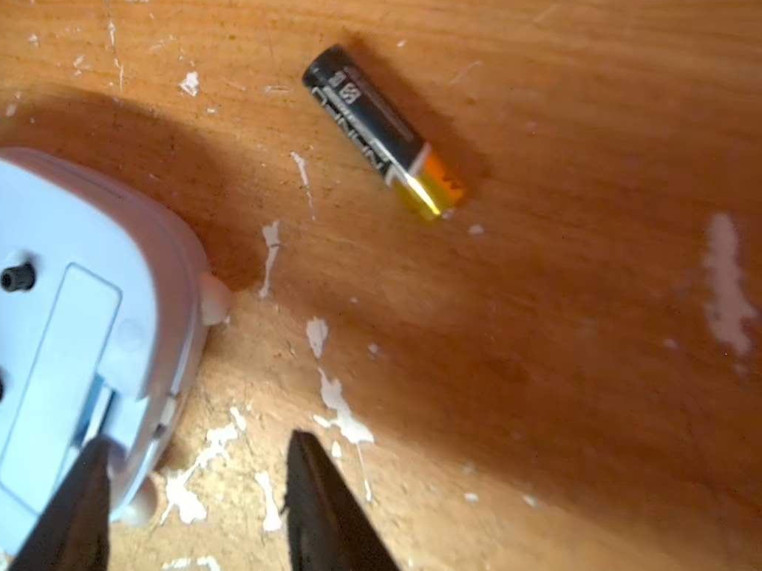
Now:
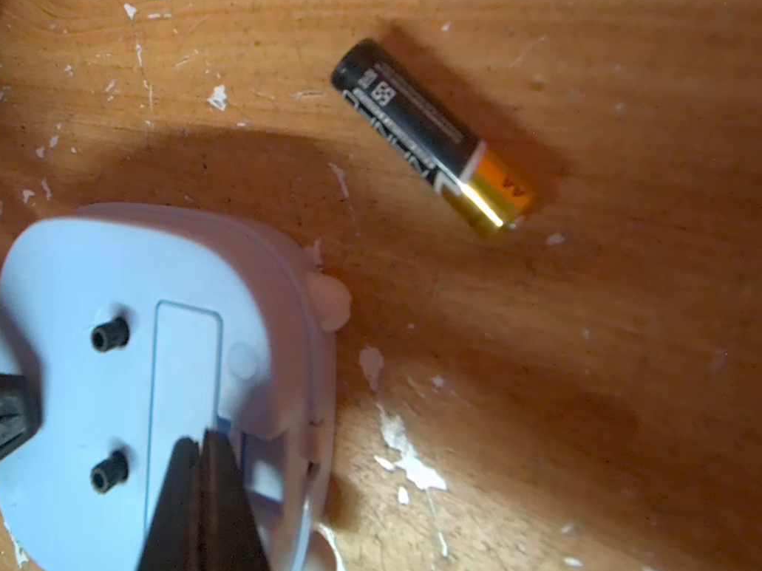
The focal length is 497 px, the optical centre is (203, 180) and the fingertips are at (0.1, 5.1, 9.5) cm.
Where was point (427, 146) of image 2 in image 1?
[383, 142]
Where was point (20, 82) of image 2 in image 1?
out of view
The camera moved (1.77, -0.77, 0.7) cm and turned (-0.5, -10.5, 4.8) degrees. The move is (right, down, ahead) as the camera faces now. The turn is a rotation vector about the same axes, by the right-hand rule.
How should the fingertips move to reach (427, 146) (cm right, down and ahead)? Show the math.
Match in image 1: (383, 142)
Lens distortion: small
With the camera's turn undone = (383, 142) rotated by (0.5, 10.5, -4.8) degrees = (490, 114)
Shift in x = 490 - 427 = 63 px
Pixels from centre = 490 - 203 = 287 px
Depth = (focal length * move right - pixels from centre * move ahead) / shift = (497 * 1.77 - 287 * 0.7) / 63 = (879.69 - 200.9) / 63 = 678.79 / 63 = 10.8 cm
Right of the camera = (x - centre x) * depth / focal length = (427 - 203) * 10.8 / 497 = 4.9 cm
Down from the camera = (y - centre y) * depth / focal length = (146 - 180) * 10.8 / 497 = -0.7 cm
Offset = (right, down, depth) - fingertips = (4.9, -0.7, 10.8) - (0.1, 5.1, 9.5) = (4.8, -5.8, 1.3) cm
Between the fingers? no
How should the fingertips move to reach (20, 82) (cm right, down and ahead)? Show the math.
Match in image 1: out of view, so can't triangulate
Estimated depth ~ 19.7 cm
Right of the camera ~ -7.3 cm
Down from the camera ~ -3.6 cm
Offset = (right, down, depth) - fingertips = (-7.3, -3.6, 19.7) - (0.1, 5.1, 9.5) = (-7.4, -8.7, 10.2) cm
Between the fingers? no
